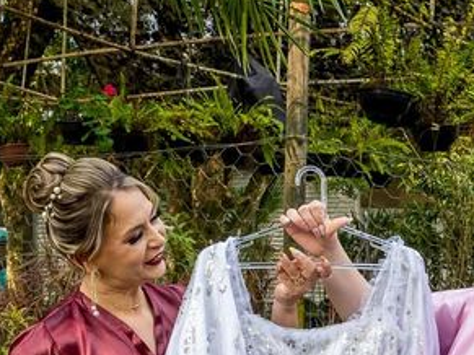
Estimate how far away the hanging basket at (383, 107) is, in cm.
722.7
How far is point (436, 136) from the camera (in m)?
7.535
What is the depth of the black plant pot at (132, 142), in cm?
750.8
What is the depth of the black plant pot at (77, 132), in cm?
769.5
